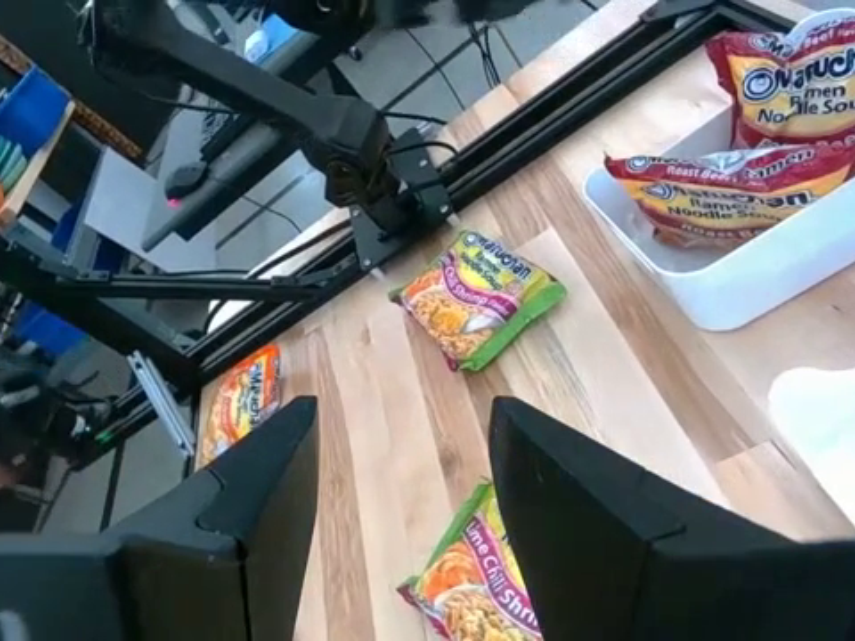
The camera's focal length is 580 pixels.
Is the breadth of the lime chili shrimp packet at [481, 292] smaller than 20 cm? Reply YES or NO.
YES
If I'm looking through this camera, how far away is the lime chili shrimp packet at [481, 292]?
About 52.2 cm
